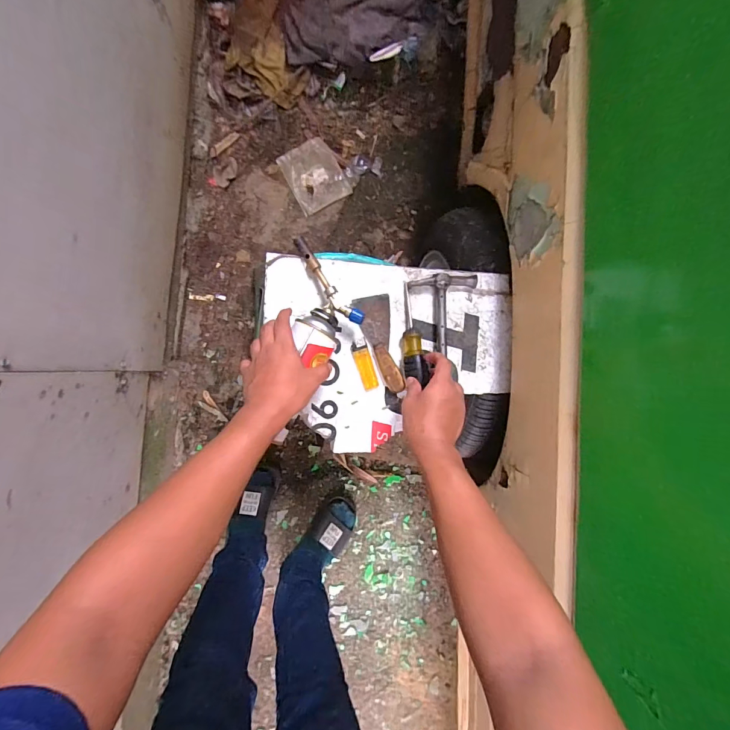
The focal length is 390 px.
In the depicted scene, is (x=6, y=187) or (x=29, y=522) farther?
(x=29, y=522)

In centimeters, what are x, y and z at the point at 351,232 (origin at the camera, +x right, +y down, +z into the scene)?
(-3.5, -35.5, 104.3)

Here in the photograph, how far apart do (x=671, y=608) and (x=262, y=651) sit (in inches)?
40.80

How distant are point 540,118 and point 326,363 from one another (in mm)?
405

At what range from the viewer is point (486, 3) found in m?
0.662

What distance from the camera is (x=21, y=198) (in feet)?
1.336

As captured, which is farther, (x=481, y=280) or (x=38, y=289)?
(x=481, y=280)

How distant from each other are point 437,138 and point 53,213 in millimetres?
952

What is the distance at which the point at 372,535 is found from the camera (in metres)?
1.078

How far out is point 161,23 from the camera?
66.3 cm

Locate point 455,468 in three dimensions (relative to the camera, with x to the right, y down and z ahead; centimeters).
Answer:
(10.3, 11.7, 44.1)

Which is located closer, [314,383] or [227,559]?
[314,383]

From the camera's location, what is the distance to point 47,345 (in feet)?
1.547

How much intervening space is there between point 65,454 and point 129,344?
21.5 cm

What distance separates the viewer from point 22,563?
0.445 metres

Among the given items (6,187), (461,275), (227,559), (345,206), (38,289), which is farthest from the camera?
(345,206)

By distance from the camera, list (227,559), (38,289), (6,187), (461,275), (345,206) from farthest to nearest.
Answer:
(345,206), (227,559), (461,275), (38,289), (6,187)

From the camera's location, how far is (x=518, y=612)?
31.8cm

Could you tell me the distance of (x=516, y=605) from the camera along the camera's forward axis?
32.2cm

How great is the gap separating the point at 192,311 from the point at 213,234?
0.199 m

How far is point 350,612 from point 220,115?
1.324m

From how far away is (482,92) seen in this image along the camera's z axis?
69.1 cm

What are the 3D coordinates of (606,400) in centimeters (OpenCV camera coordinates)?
(28.3, 4.2, 45.2)
